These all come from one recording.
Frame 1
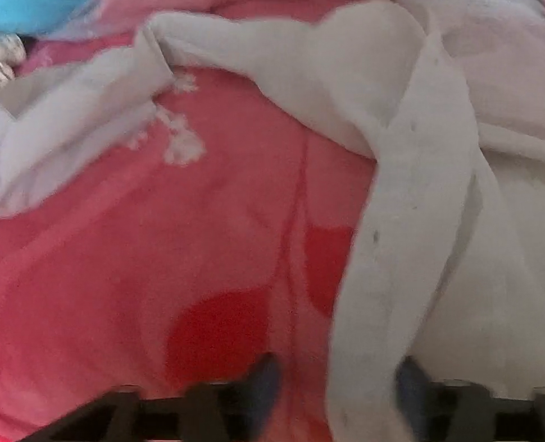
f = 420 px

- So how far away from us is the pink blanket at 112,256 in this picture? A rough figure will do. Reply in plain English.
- The camera is 20 centimeters from the pink blanket at 112,256.
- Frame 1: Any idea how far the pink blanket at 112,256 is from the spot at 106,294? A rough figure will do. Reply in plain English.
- I'd say 2 centimeters.
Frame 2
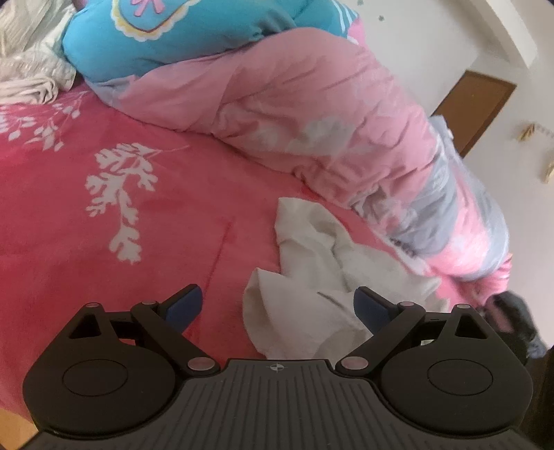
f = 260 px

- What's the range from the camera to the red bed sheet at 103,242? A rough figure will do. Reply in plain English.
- That's 16 centimeters.
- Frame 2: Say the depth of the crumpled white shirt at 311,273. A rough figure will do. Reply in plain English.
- Roughly 25 centimeters.
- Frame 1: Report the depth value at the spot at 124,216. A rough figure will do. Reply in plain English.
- Somewhere near 21 centimeters.
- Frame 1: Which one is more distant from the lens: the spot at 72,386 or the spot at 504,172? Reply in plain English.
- Probably the spot at 504,172.
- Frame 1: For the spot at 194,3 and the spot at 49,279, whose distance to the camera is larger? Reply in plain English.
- The spot at 194,3, I'd say.
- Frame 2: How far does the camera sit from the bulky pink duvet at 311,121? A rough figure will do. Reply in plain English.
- Maybe 35 centimeters.
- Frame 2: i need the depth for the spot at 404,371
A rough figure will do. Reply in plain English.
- That's 5 centimeters.
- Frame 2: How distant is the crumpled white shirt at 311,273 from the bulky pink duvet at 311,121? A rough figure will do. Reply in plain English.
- Just about 22 centimeters.
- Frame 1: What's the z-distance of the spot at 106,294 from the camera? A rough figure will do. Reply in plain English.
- Roughly 18 centimeters.
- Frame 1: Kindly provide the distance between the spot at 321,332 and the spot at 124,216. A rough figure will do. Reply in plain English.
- My estimate is 12 centimeters.
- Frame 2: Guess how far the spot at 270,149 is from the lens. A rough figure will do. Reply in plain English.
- Depth: 38 centimeters.
